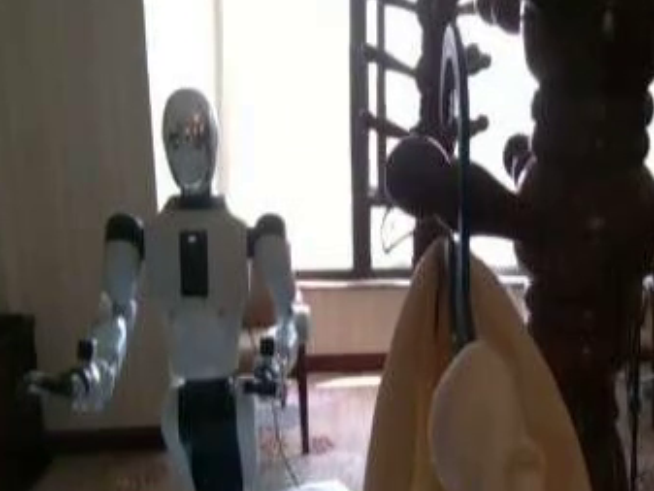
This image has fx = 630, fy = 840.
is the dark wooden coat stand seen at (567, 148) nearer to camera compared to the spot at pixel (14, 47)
yes
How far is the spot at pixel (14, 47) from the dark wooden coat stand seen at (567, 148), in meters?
roughly 3.63 m
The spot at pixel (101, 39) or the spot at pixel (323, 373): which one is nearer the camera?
the spot at pixel (101, 39)
